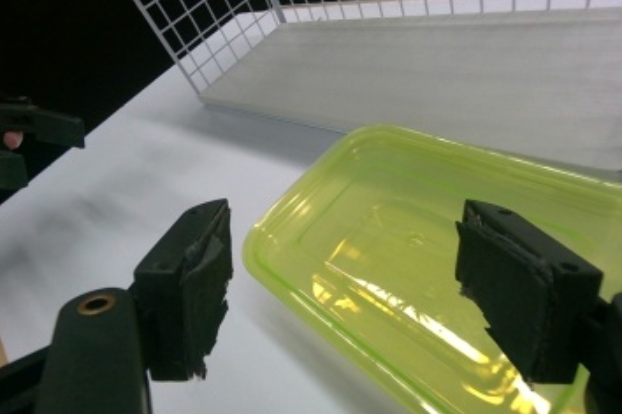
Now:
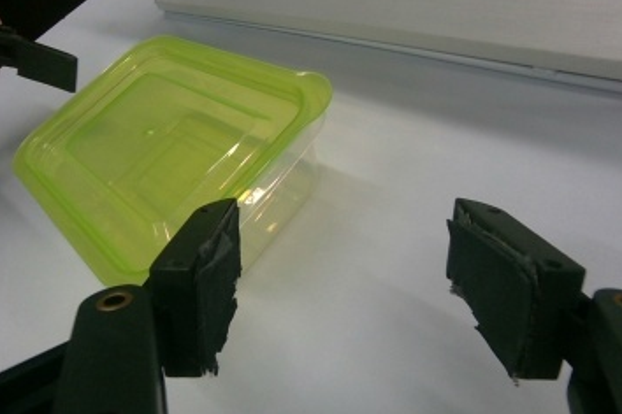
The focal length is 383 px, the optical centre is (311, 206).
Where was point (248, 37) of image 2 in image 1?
[271, 128]
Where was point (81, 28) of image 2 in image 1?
[138, 117]
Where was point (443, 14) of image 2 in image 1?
[423, 116]
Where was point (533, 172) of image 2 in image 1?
hidden
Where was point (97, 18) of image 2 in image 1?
[150, 108]
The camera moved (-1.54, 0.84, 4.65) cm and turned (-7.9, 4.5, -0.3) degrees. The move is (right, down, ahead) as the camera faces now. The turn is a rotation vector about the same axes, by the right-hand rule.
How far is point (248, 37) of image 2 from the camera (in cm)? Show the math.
In image 1: (271, 128)
Lens distortion: small
Without the rotation = (271, 128) rotated by (7.9, -4.5, 0.3) degrees = (239, 69)
Shift in y = 69 - 37 = 32 px
Pixels from centre = 69 - 206 = -137 px
Depth = (focal length × move down - pixels from centre × move ahead) / shift = (383 × 0.84 - (-137) × 4.65) / 32 = (321.72 - (-637.05)) / 32 = 958.77 / 32 = 30.0 cm
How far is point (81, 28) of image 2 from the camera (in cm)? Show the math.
In image 1: (138, 117)
Lens distortion: small
Without the rotation = (138, 117) rotated by (7.9, -4.5, 0.3) degrees = (92, 53)
Shift in y = 53 - 28 = 25 px
Pixels from centre = 53 - 206 = -153 px
Depth = (focal length × move down - pixels from centre × move ahead) / shift = (383 × 0.84 - (-153) × 4.65) / 25 = (321.72 - (-711.45)) / 25 = 1033.17 / 25 = 41.3 cm
